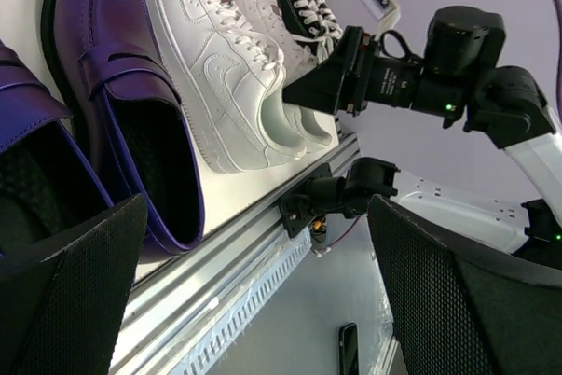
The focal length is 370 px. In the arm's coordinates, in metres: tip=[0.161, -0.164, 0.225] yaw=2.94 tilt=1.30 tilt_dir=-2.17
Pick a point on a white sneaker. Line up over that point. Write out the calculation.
White sneaker: pixel (225, 67)
Spot straight below the gripper: (41, 212)
Error right in the picture ≈ 0.150 m
Error up in the picture ≈ 0.156 m
Picture right, in the arm's axes = (cos(yaw), sin(yaw)) = (cos(2.94), sin(2.94)) = (-0.980, 0.200)
Picture up, in the arm's axes = (-sin(yaw), cos(yaw)) = (-0.200, -0.980)
Move = error right · picture right + error up · picture up = 0.150 · (-0.980, 0.200) + 0.156 · (-0.200, -0.980) = (-0.178, -0.123) m
Target = tip + move = (0.161, -0.164) + (-0.178, -0.123) = (-0.017, -0.287) m
Distance to move = √((-0.178)² + (-0.123)²) = 0.216 m
Lined up before the move (within 0.02 m)? 0.216 ≥ 0.02, so no
